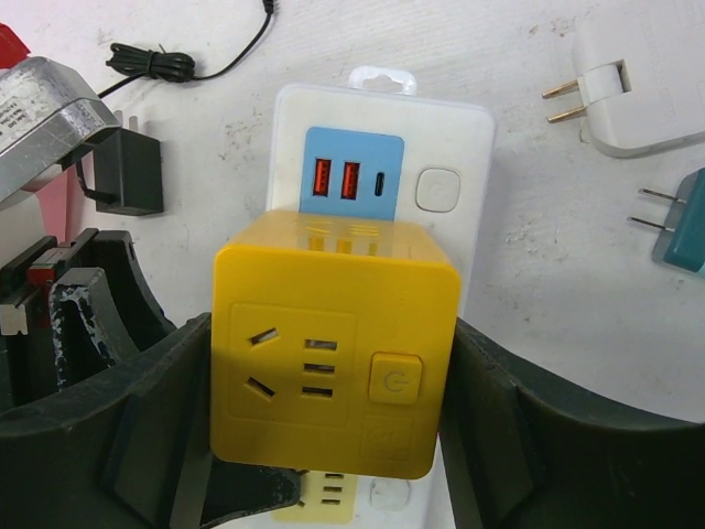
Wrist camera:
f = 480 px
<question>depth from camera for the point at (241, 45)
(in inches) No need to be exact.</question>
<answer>The point at (241, 45) sits about 11 in away.</answer>
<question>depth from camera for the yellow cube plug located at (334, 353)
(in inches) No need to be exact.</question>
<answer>The yellow cube plug located at (334, 353) sits about 4 in away.</answer>
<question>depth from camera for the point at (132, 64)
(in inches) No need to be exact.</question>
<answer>The point at (132, 64) sits about 12 in away.</answer>
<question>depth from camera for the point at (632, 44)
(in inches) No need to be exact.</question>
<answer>The point at (632, 44) sits about 8 in away.</answer>
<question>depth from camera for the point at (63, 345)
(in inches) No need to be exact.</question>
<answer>The point at (63, 345) sits about 5 in away.</answer>
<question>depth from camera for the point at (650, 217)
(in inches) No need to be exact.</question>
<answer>The point at (650, 217) sits about 9 in away.</answer>
